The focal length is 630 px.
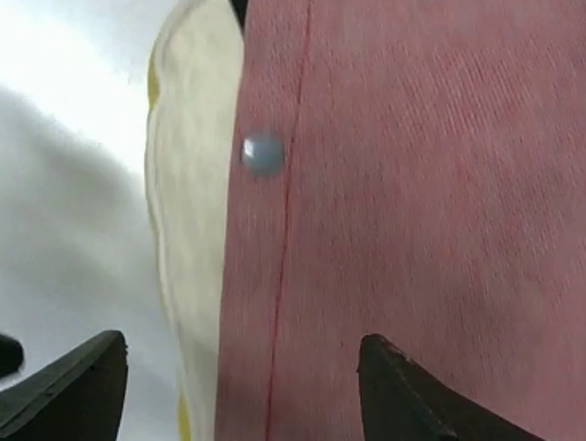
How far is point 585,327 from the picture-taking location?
0.21 meters

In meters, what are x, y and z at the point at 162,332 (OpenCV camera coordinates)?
(-0.062, 0.052, 0.289)

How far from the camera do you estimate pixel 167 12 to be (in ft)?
0.93

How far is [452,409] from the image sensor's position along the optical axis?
9.5 centimetres

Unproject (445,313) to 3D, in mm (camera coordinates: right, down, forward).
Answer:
(50, 31, 208)

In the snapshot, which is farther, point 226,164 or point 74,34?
point 74,34

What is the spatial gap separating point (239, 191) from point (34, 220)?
0.13m

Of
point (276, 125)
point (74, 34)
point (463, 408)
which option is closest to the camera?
point (463, 408)

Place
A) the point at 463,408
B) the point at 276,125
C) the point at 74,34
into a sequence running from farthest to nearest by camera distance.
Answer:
the point at 74,34 > the point at 276,125 > the point at 463,408

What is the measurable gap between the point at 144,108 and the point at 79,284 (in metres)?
0.09

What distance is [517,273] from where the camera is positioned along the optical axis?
8.21 inches

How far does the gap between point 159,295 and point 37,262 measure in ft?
0.19

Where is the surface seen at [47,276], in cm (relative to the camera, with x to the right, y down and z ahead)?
(-11.4, 2.6, 28.3)

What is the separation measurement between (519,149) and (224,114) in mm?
95

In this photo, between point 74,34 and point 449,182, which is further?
point 74,34

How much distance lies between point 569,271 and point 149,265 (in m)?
0.17

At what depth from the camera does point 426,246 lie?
207mm

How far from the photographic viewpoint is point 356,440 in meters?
0.21

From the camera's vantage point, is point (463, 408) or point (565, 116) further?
point (565, 116)

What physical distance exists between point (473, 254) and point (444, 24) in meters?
0.07

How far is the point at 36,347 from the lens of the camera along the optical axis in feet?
0.93

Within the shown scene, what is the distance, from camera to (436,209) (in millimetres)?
206

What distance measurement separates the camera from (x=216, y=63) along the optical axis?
0.670ft
